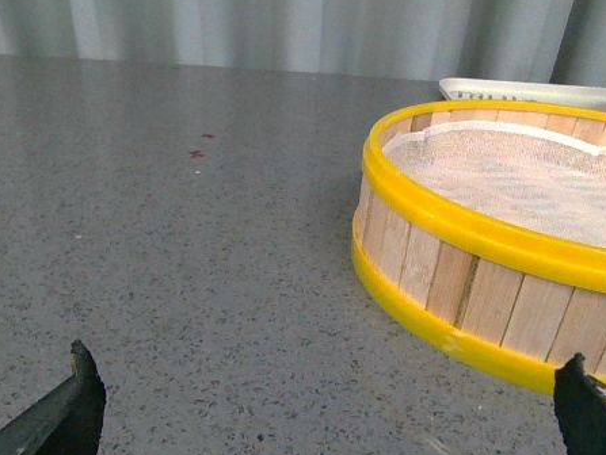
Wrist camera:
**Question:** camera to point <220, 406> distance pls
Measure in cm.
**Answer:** Its depth is about 19.8 cm.

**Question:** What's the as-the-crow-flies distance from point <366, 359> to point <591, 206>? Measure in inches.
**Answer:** I'd say 7.2 in.

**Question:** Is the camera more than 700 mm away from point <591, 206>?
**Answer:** No

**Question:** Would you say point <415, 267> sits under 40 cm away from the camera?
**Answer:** Yes

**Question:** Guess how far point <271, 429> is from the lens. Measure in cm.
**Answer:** Point <271, 429> sits about 19.0 cm away.

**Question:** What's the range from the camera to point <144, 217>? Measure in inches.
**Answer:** The depth is 13.2 in.

